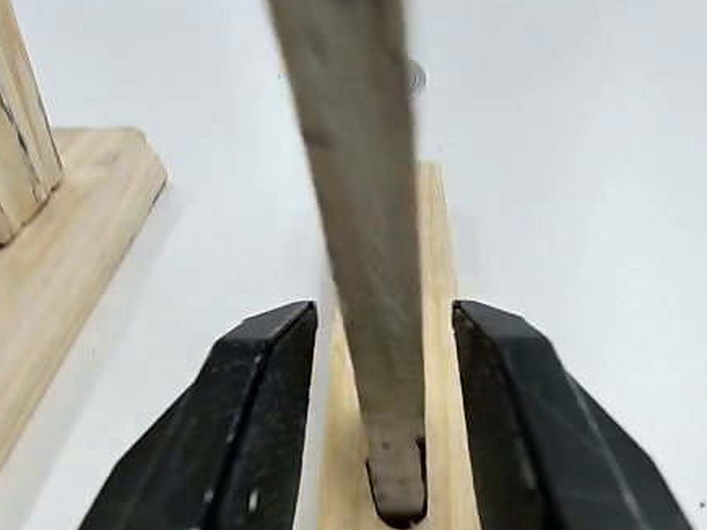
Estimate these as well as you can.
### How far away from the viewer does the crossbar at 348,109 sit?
About 46 mm

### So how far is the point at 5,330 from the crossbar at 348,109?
About 135 mm

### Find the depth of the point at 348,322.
About 64 mm

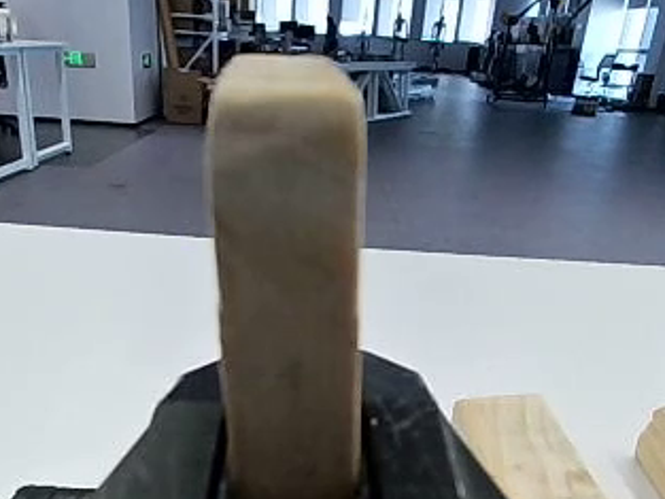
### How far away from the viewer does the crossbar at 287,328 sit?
About 59 mm

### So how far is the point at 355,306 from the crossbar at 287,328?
About 7 mm

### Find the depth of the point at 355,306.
About 59 mm

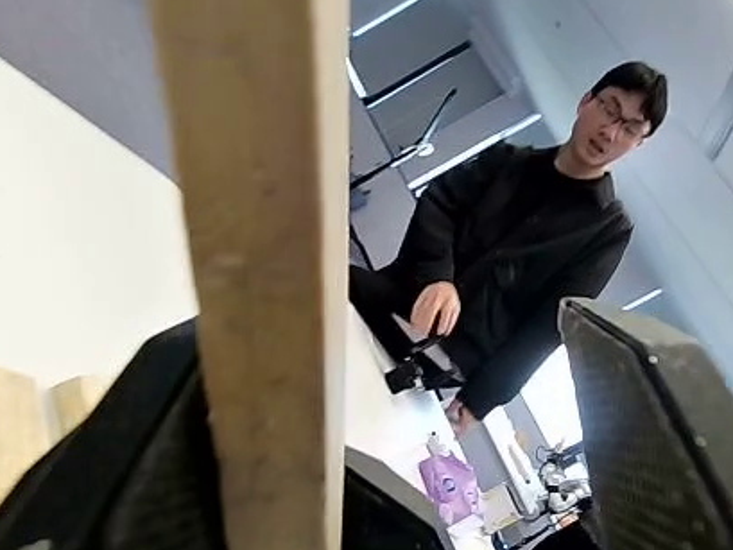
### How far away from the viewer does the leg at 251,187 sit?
About 52 mm

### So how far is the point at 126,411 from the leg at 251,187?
About 32 mm

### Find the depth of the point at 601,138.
About 1117 mm

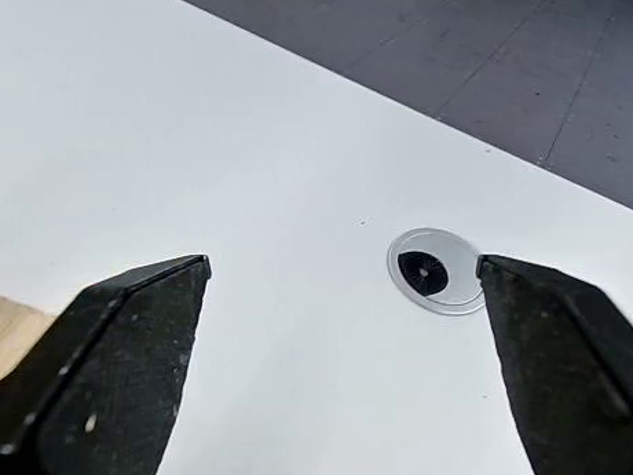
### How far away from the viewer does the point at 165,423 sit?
About 81 mm

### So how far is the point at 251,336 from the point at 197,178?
About 109 mm

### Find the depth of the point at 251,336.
About 188 mm

